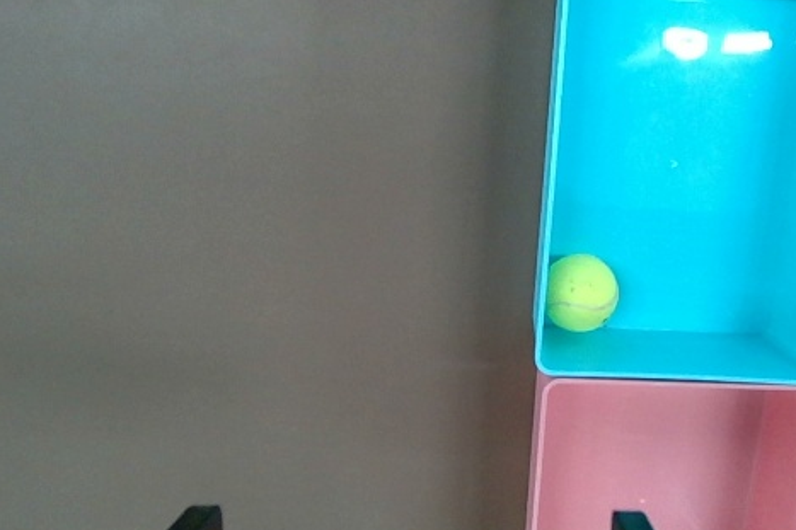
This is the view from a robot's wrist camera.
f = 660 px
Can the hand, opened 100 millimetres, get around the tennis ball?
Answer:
yes
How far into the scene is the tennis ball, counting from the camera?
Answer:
~539 millimetres
